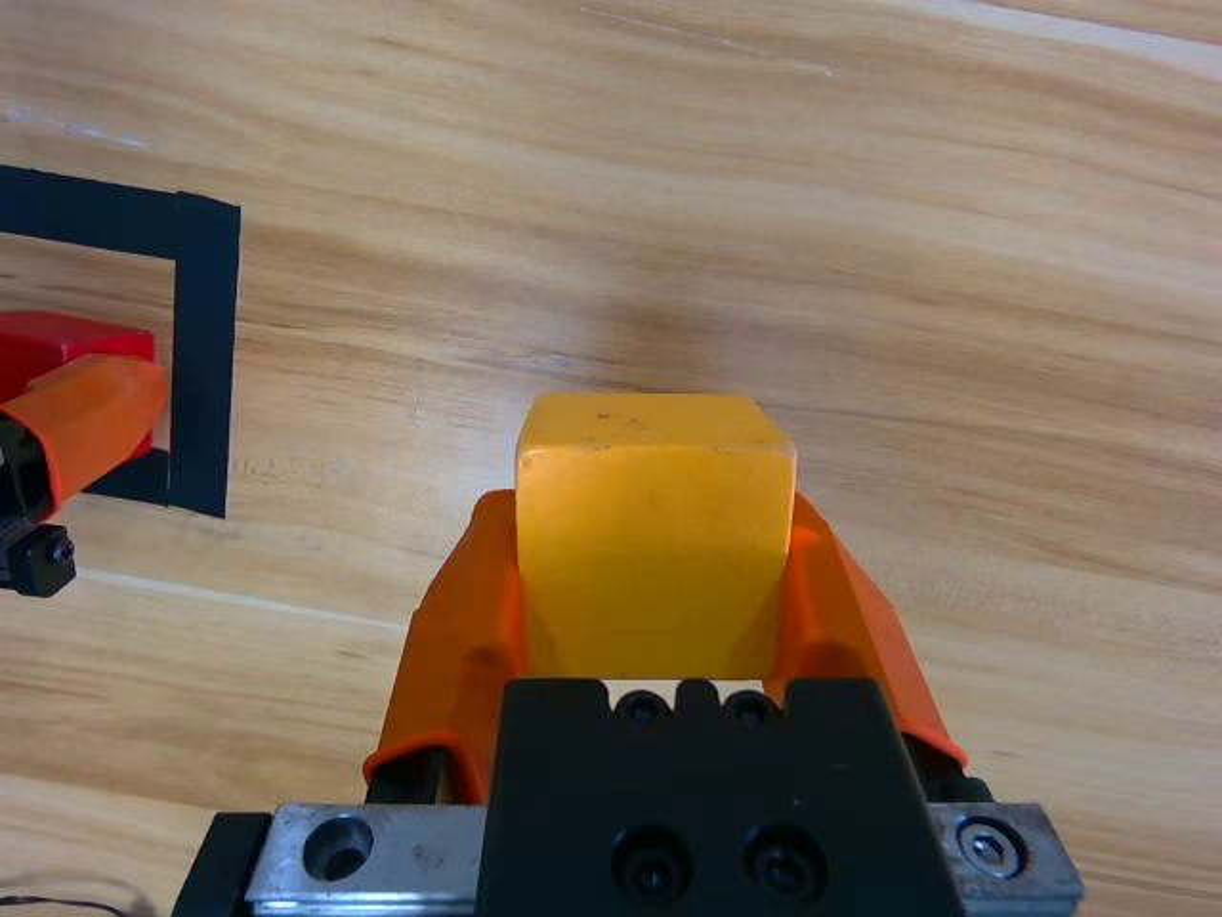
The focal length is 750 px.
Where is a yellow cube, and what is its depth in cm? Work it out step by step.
Location: (655, 497)
Opposite edges: (518, 535), (789, 535)
Span in the image = 789 − 518 = 271 px
Real span ≈ 4.2 cm
Distance = focal length × real span ÷ span in the image = 750 × 4.2 ÷ 271 = 11.6 cm
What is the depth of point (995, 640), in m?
0.256
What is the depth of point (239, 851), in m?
0.073
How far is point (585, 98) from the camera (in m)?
0.216
